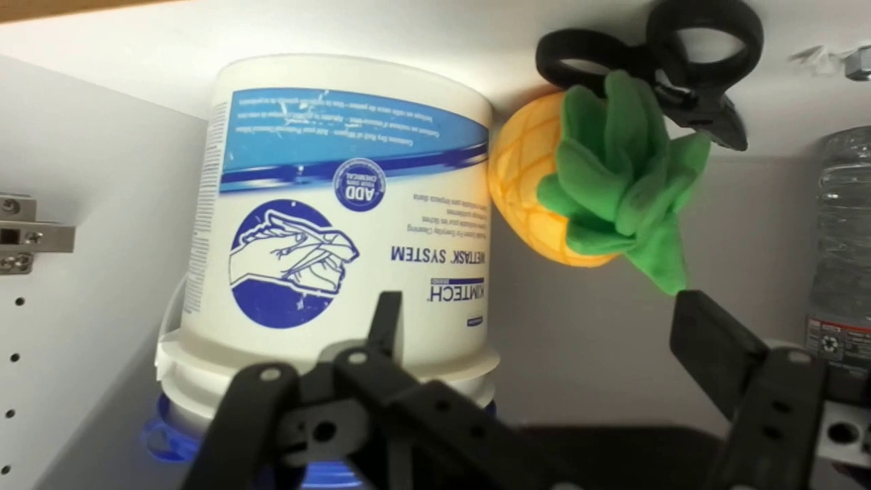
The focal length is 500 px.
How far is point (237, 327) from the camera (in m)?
0.22
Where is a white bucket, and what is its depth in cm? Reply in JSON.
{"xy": [343, 206], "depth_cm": 21.7}
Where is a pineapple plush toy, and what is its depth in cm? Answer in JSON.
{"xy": [594, 177], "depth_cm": 15.3}
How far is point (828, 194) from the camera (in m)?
0.28
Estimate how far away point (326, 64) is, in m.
0.22
